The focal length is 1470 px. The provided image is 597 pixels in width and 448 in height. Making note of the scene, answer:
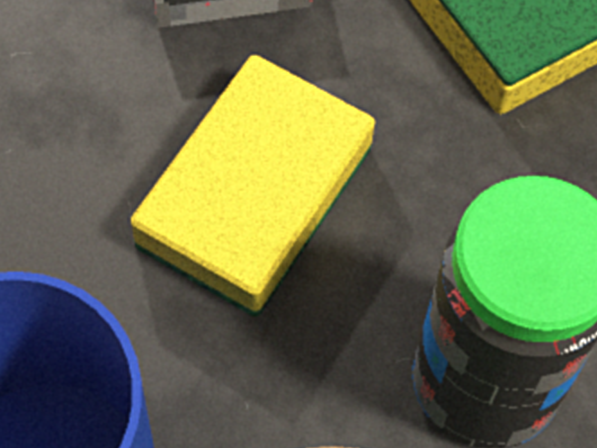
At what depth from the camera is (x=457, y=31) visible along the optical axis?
2.176 ft

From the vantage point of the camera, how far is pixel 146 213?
0.61 metres

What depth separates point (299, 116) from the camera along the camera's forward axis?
63.6 cm

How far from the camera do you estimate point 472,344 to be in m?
0.51

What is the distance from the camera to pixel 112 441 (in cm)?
59.4

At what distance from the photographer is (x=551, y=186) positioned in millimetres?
507

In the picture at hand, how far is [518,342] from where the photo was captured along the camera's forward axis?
50.0cm

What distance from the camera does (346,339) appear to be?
621mm

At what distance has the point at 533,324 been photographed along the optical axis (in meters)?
0.49
